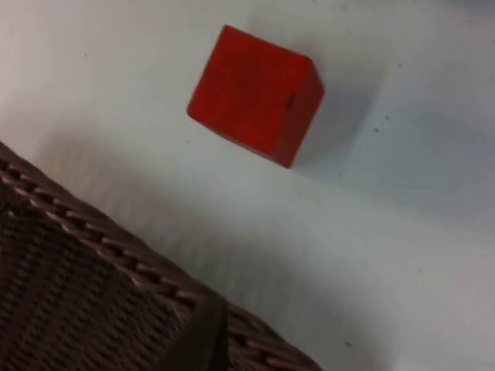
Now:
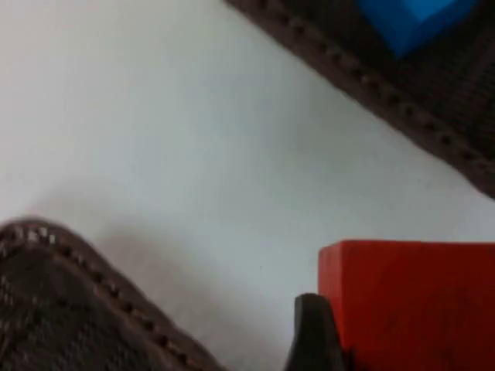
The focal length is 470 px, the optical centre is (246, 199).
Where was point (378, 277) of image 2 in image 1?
moved
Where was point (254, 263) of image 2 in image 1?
[176, 133]
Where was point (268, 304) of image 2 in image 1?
[195, 170]
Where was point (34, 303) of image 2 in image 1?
out of view
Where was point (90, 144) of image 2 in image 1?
[18, 57]
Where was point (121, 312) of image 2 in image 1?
[16, 183]
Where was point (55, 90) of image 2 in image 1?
out of view
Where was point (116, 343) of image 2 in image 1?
[58, 229]
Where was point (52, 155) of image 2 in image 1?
out of view
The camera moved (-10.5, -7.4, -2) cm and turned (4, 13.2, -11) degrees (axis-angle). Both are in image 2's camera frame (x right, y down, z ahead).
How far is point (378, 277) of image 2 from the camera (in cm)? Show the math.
Match in image 1: it moved, so can't triangulate
Estimated depth ≈ 9.6 cm
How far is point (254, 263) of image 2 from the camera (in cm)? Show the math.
Match in image 1: (176, 133)
Lens distortion: small
Corrected for the turn = (176, 133) rotated by (-4, -13.2, 11) degrees = (73, 140)
Parallax in x = 73 - 254 = -181 px
Pixels from centre = 73 - 246 = -173 px
Depth = (focal length * move right - pixels from centre * move ahead) / parallax = (470 * (-10.5) - (-173) * (-2)) / (-181) = (-4935 - 346) / (-181) = -5281 / (-181) = 29.2 cm
